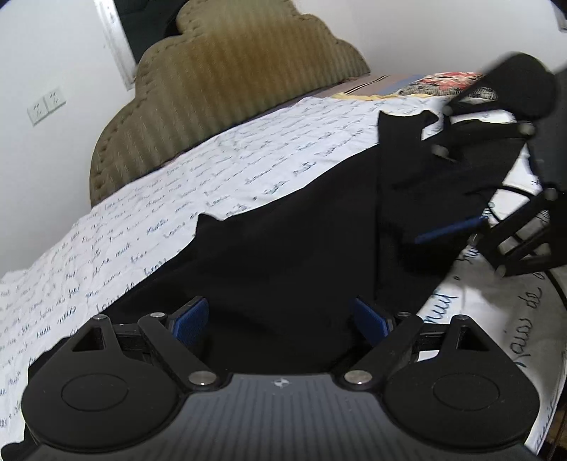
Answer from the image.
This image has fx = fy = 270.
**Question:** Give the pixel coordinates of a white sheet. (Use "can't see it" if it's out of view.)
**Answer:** (160,213)

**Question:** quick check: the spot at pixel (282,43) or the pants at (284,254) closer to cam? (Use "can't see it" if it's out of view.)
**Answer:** That's the pants at (284,254).

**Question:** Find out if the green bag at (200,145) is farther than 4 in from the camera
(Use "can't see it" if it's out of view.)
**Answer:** can't see it

